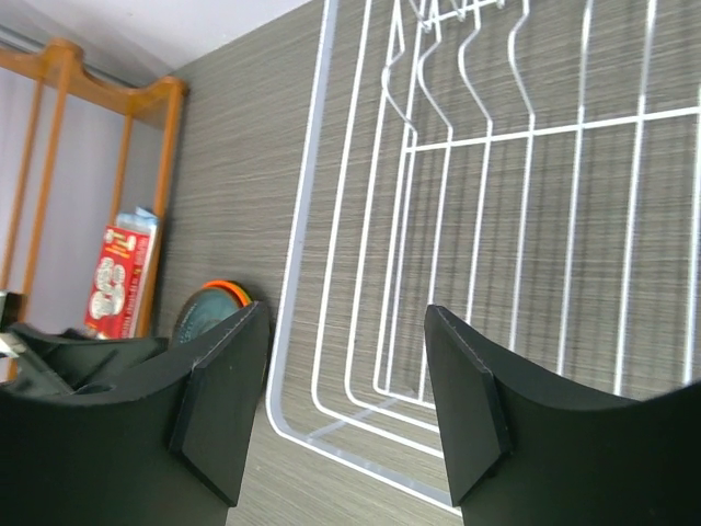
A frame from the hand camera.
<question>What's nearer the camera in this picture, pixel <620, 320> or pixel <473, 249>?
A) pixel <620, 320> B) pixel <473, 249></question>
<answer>A) pixel <620, 320></answer>
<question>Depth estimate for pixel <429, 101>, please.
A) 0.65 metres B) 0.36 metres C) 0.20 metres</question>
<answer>B) 0.36 metres</answer>
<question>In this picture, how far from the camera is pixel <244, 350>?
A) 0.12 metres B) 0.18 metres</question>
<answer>A) 0.12 metres</answer>
